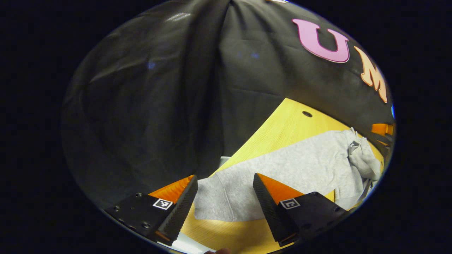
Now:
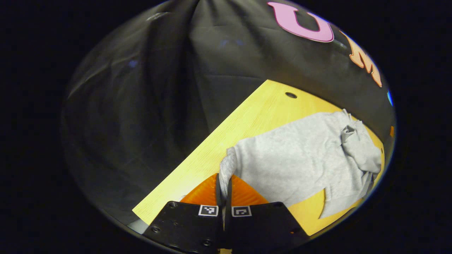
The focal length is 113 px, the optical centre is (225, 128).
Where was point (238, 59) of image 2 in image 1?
[262, 76]
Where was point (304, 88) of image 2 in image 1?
[318, 107]
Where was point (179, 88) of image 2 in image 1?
[206, 97]
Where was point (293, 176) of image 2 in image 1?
[311, 179]
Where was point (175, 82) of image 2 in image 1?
[204, 91]
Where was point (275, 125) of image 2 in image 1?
[296, 139]
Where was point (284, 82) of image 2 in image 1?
[301, 101]
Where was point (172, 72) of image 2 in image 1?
[203, 81]
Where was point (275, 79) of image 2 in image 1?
[293, 98]
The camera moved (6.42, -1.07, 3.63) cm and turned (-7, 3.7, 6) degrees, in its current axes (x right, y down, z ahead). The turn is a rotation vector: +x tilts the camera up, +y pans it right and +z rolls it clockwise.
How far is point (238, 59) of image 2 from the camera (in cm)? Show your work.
In image 1: (262, 76)
Lens distortion: too large to triangulate
Depth by eye ≈ 46.2 cm
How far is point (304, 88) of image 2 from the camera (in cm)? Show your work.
In image 1: (318, 107)
Lens distortion: too large to triangulate
Depth by eye ≈ 43.4 cm
